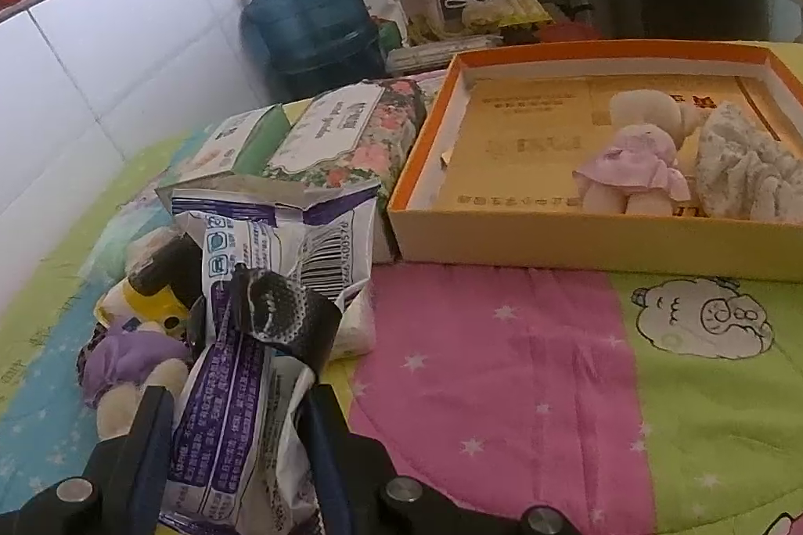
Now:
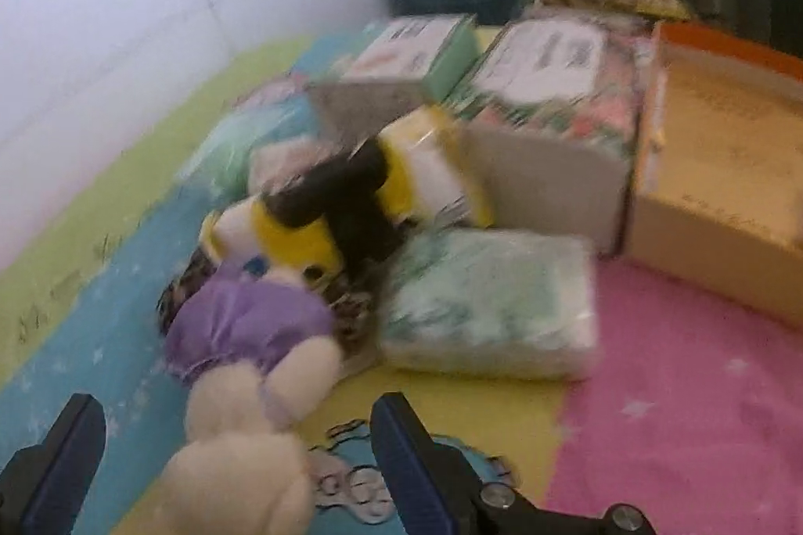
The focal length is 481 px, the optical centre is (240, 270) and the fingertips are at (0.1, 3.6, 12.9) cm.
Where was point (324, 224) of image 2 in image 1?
[171, 288]
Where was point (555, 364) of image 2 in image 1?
[338, 346]
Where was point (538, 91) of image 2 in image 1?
[313, 157]
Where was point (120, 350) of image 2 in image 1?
[58, 406]
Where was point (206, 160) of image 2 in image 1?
[99, 258]
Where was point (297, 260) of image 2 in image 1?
[158, 316]
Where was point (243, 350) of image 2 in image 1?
[125, 377]
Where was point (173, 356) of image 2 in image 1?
[86, 393]
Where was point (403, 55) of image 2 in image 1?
[220, 153]
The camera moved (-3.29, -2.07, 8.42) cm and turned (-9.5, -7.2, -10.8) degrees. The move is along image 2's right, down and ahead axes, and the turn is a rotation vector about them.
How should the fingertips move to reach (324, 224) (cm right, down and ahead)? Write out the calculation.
Same point in image 1: (171, 288)
Lens distortion: small
Without the rotation = (171, 288) rotated by (9.5, 7.2, 10.8) degrees = (237, 201)
Parallax in x = 237 − 324 = -87 px
Pixels from centre = 237 − 240 = -3 px
Depth = (focal length × move right − pixels from centre × move ahead) ÷ parallax = (481 × (-3.29) − (-3) × 8.42) ÷ (-87) = (-1582.49 − (-25.26)) ÷ (-87) = -1557.23 ÷ (-87) = 17.9 cm
Right of the camera = (x − centre x) × depth ÷ focal length = (324 − 240) × 17.9 ÷ 481 = 3.1 cm
Down from the camera = (y − centre y) × depth ÷ focal length = (224 − 270) × 17.9 ÷ 481 = -1.7 cm
From the fingertips = (right, down, depth) − fingertips = (3.1, -1.7, 17.9) − (0.1, 3.6, 12.9) = (3.0, -5.3, 5.0) cm
Between the fingers? no
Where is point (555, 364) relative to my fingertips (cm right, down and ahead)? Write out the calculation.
Same point in image 1: (338, 346)
Lens distortion: too large to triangulate
Depth by eye ≈ 12.7 cm
Right of the camera ≈ 10.0 cm
Down from the camera ≈ 3.0 cm
From the fingertips = (right, down, depth) − fingertips = (10.0, 3.0, 12.7) − (0.1, 3.6, 12.9) = (9.9, -0.6, -0.2) cm
Between the fingers? no
